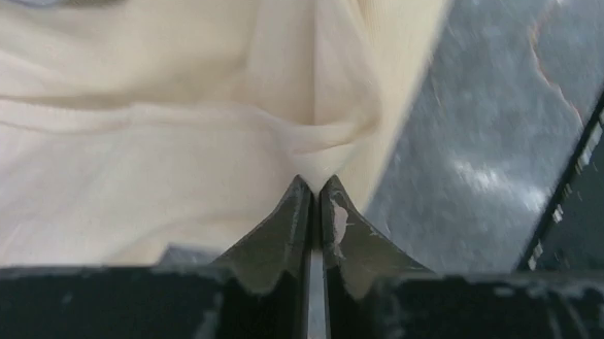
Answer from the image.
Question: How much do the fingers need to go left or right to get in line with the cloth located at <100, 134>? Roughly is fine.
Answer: Left: 16 centimetres.

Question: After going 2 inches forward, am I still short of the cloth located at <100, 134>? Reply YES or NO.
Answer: YES.

